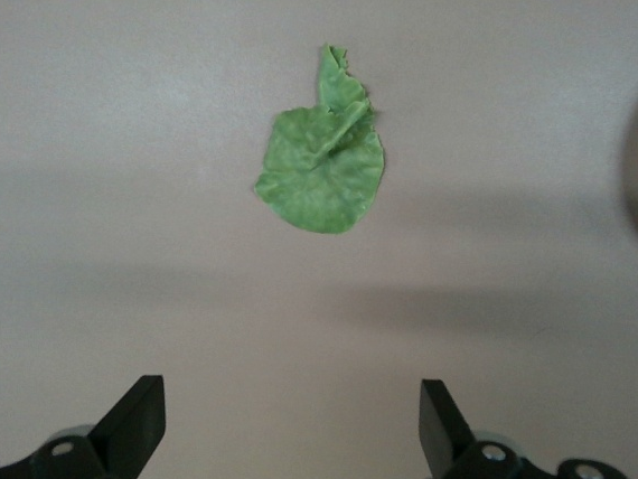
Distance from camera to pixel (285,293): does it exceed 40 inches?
No
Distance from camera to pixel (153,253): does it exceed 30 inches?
No
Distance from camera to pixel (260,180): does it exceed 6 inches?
Yes
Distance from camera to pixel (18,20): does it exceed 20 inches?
No
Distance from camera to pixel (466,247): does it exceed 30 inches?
No
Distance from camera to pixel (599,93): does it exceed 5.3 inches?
Yes
